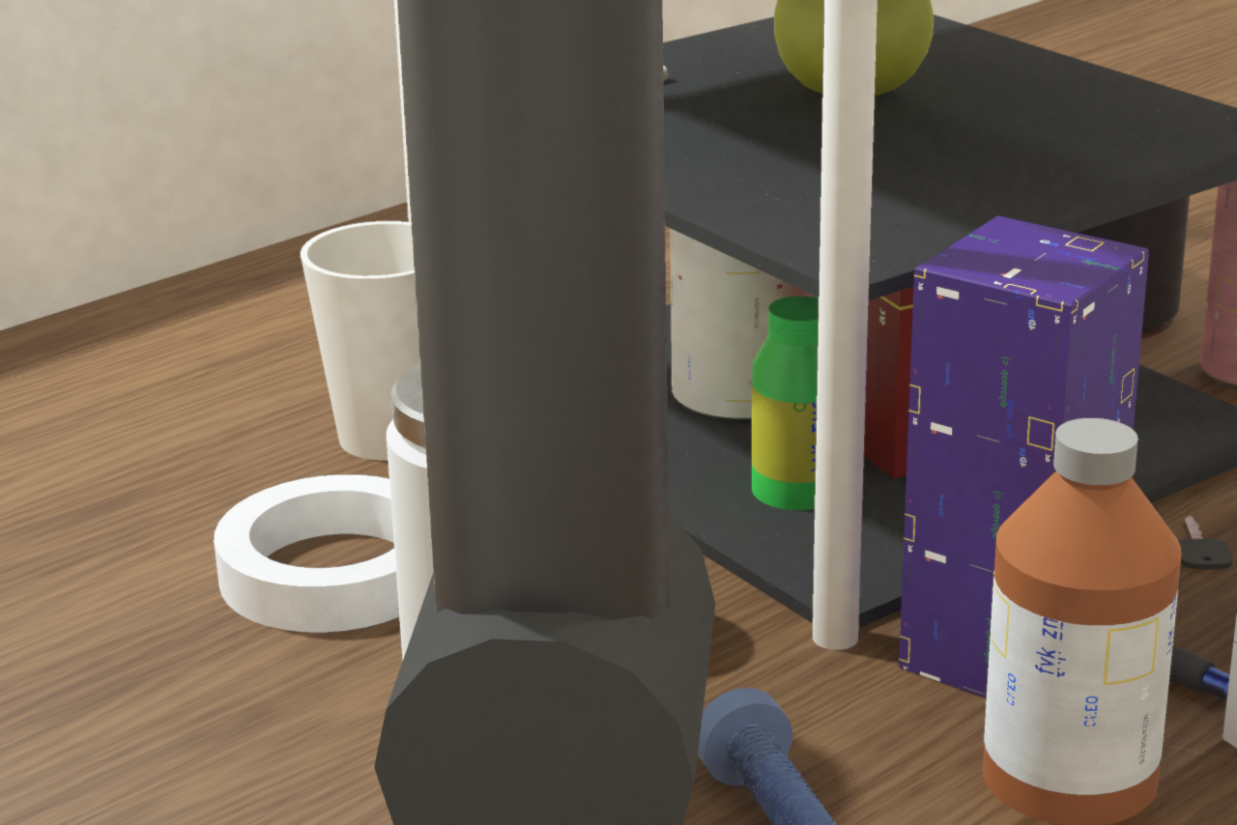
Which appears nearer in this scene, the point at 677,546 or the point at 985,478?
the point at 677,546

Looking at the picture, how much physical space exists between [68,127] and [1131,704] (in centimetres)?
75.0

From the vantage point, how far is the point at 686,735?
0.69m

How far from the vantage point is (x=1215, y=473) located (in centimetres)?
114.3

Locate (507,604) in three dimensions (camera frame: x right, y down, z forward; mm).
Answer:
(-33, 58, 688)

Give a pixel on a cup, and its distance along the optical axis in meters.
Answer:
(363, 325), 1.136 meters

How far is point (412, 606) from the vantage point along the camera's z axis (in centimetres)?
91.8

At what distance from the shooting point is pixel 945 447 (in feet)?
3.05

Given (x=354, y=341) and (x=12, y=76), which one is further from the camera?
(x=12, y=76)

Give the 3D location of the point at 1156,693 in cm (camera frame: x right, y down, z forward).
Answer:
(20.6, 10.7, 86.9)

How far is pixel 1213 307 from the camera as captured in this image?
122.6 centimetres

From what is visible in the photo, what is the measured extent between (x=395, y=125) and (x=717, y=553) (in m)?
0.53

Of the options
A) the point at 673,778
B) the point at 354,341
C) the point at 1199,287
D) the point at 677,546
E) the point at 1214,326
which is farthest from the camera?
the point at 1199,287

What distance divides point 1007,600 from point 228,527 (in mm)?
388

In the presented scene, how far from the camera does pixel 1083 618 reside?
0.84 meters

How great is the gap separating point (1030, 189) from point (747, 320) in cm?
18.0

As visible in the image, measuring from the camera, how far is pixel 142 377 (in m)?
1.28

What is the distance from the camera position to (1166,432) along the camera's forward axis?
3.849 feet
